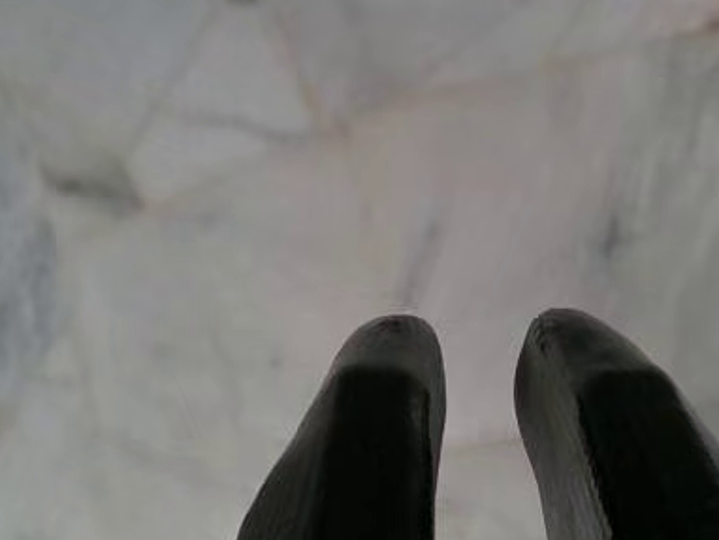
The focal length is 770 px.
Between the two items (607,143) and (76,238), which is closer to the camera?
(607,143)

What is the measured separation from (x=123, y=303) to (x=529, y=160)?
1.511 ft

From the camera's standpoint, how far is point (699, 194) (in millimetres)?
643

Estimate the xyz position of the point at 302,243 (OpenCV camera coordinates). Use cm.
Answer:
(-5.7, -2.6, 78.4)

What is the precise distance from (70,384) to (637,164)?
634 mm

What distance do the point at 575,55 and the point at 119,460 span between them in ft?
2.05

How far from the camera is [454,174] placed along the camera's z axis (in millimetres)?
720

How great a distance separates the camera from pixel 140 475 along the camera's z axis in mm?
827

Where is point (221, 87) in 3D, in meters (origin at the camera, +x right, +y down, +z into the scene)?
(-0.147, -0.196, 0.837)

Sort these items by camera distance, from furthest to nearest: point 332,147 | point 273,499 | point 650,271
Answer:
1. point 332,147
2. point 650,271
3. point 273,499

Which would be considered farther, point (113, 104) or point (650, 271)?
point (113, 104)

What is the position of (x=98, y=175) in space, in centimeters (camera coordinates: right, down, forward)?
(-28.5, -10.3, 86.6)

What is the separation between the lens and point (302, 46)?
81.5cm

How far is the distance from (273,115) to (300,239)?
0.14m

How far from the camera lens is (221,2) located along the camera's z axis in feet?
2.78

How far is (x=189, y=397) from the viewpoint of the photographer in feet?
2.68

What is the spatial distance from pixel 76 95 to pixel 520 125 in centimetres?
50.0

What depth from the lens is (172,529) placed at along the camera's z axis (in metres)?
0.81

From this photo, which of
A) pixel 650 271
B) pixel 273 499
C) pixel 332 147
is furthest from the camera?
pixel 332 147

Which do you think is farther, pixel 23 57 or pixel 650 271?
pixel 23 57

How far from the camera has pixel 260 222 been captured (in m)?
0.81

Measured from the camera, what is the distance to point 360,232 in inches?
29.77

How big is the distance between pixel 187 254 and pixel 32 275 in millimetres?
187
